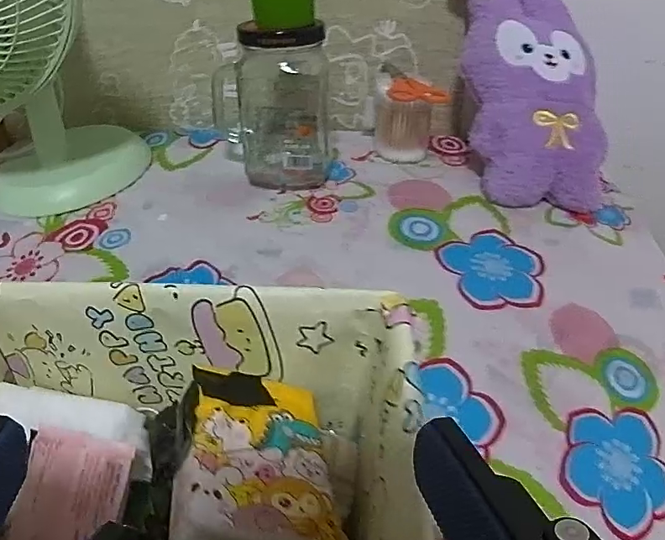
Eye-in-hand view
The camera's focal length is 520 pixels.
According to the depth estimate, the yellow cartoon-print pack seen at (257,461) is 6 in from the camera.
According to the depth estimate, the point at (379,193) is 18 in from the camera.
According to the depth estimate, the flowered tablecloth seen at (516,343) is 12 in from the camera.
